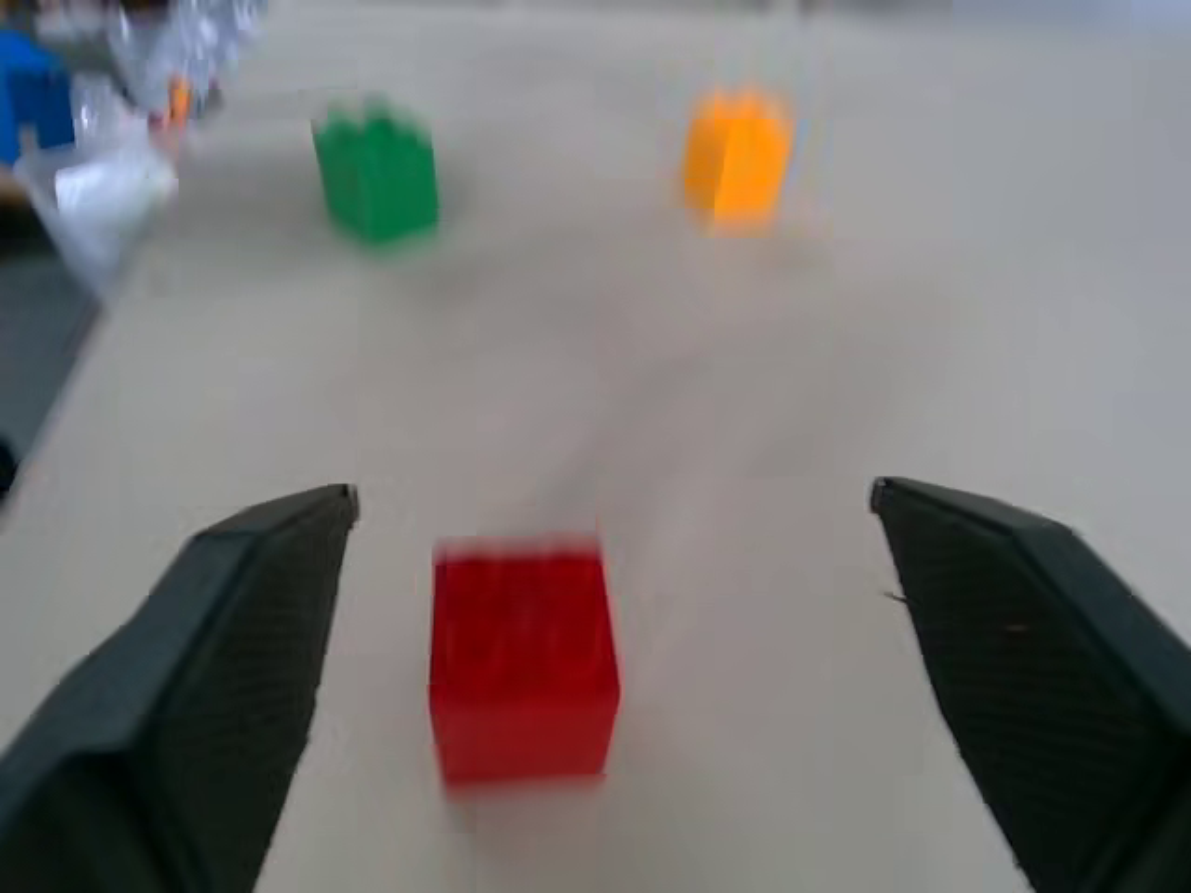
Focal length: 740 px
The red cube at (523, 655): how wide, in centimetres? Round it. 3 centimetres
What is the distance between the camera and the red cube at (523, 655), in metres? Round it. 0.12 metres
